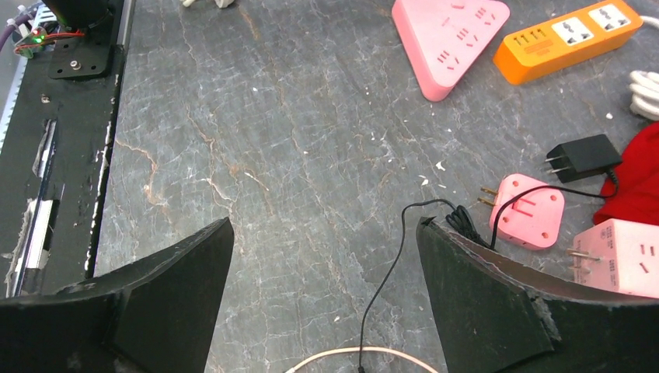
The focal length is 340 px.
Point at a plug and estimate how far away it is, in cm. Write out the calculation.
Location: (587, 157)
Edge pixels: (578, 140), (587, 176)
Size in pixels = √((587 − 578)² + (176 − 140)²) = 37 px
Actual size ≈ 3.6 cm
Depth = focal length × actual size ÷ size in pixels = 340 × 3.6 ÷ 37 = 33.1 cm
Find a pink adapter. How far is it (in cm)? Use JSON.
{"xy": [447, 27], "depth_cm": 37.4}
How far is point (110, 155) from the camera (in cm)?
36.9
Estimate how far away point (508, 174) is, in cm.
34.3
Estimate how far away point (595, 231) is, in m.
0.281
